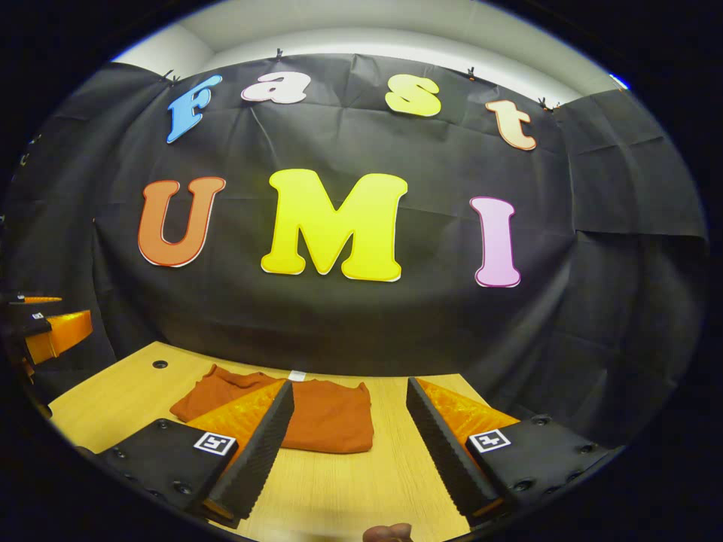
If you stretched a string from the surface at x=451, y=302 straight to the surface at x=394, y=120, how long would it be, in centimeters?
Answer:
66.0cm
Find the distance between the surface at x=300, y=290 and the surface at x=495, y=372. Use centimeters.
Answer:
75.6cm
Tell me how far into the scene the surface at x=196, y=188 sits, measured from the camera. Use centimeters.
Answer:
56.5cm
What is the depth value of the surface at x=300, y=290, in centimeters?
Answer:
61.4cm
